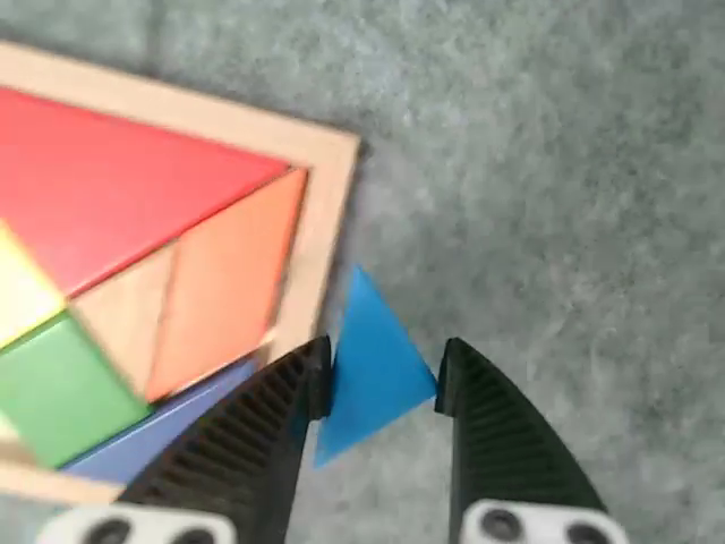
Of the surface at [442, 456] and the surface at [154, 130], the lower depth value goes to the surface at [154, 130].
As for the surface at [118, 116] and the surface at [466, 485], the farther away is the surface at [118, 116].
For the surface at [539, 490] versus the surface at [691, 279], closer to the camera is the surface at [539, 490].
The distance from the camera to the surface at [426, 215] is 14.0 centimeters.
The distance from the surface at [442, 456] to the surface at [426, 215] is 7.5 centimeters.
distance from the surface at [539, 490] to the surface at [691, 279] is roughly 10.0 centimeters
